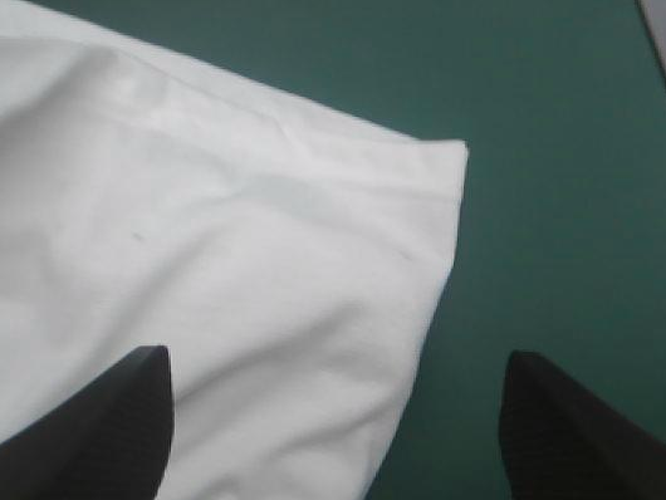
Q: For this image, determine the depth of the white cloth at 182,235. Use centimeters. Roughly is fine. Don't use digits.
A: twenty-four centimetres
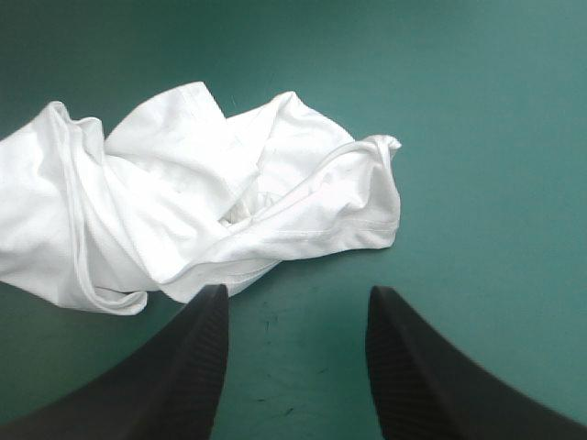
Q: For this image, determine the depth of the T-shirt at 184,211. Use centimeters. Roughly is fine. Don't use digits.
A: twenty-eight centimetres
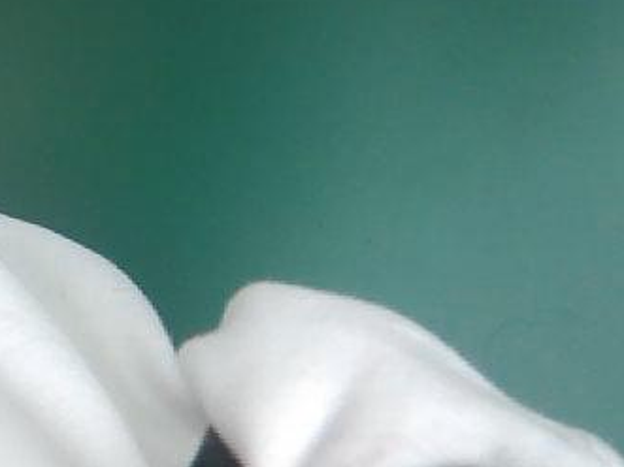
Q: For this image, determine the depth of the surface at 0,57. Use centimeters. Roughly is fine. Don't use digits.
A: thirty-three centimetres
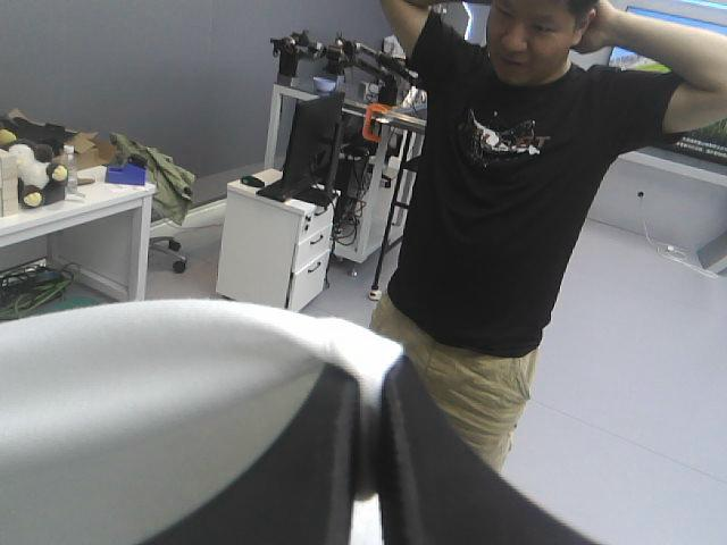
Q: For this image, determine the depth of the T-shirt at 491,216. Use centimeters. Roughly is fine. Don't use digits.
A: ninety-eight centimetres
